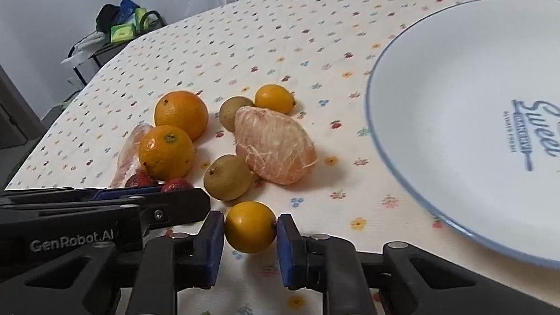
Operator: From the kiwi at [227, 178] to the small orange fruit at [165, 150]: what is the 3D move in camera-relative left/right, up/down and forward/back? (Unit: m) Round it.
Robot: Left: 0.04 m, up: 0.01 m, forward: 0.03 m.
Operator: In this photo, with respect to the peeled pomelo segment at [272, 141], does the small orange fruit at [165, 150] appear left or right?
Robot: Left.
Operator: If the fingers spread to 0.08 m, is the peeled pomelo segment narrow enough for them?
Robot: Yes.
